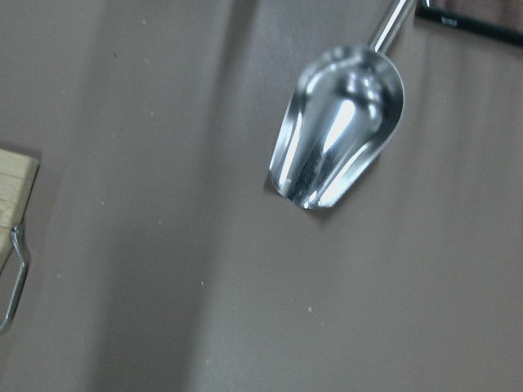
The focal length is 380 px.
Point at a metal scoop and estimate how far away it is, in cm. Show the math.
Pixel: (346, 105)
Endpoints: (299, 80), (398, 120)
Size in pixels = sqrt((398 - 299)**2 + (120 - 80)**2) = 107 px
Real size ~ 9.7 cm
Distance = focal length * real size / size in pixels = 380 * 9.7 / 107 = 34.4 cm
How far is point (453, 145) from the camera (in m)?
0.38
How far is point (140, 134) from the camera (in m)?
0.36
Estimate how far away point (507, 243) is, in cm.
37.1
